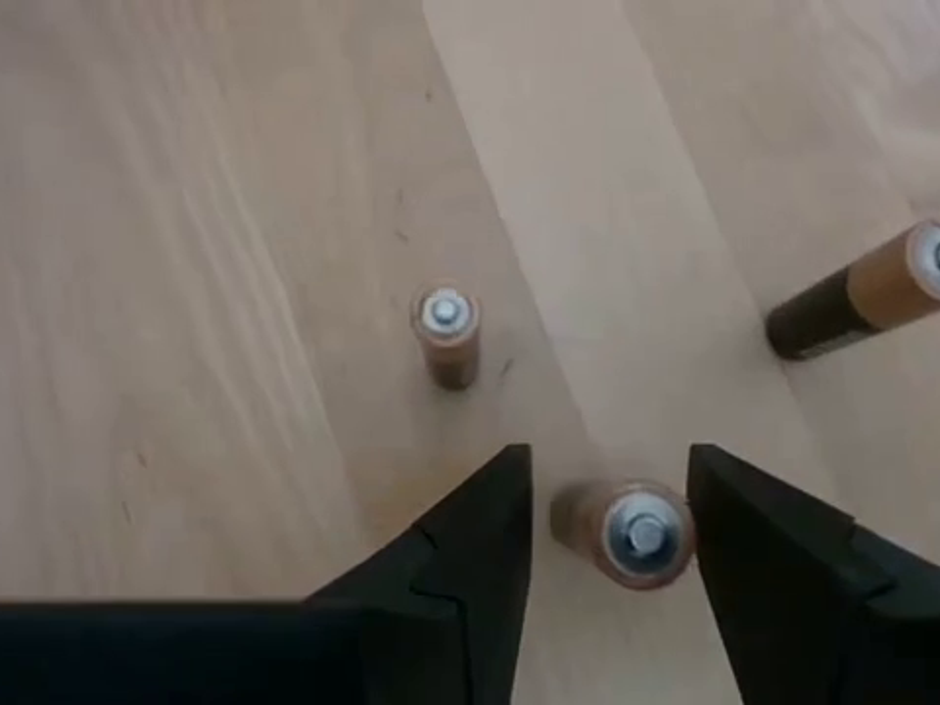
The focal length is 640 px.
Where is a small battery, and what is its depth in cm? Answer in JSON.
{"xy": [917, 275], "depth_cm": 9.2}
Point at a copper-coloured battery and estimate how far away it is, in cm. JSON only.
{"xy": [443, 306], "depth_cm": 8.6}
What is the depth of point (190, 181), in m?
0.13
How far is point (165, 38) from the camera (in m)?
0.13
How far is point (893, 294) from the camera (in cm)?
9.8
